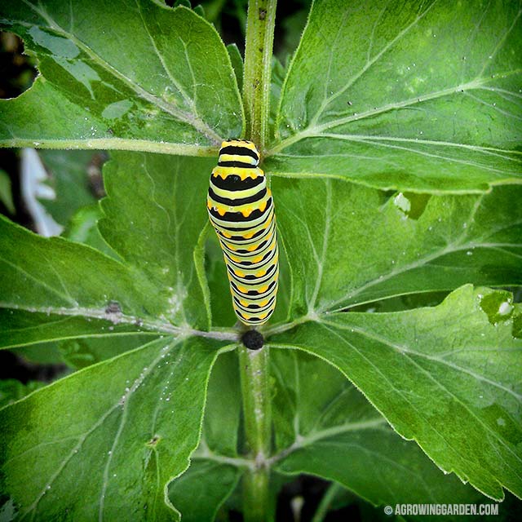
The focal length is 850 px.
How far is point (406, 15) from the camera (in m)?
0.170
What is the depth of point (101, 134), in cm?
17.4
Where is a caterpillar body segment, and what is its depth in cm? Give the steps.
Location: (245, 229)
Opposite edges: (232, 139), (258, 324)
Span in the image = √((258 - 232)² + (324 - 139)²) = 187 px
Actual span ≈ 3.9 cm
Distance = focal length · actual span / span in the image = 850 · 3.9 / 187 = 17.7 cm
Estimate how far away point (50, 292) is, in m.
0.195
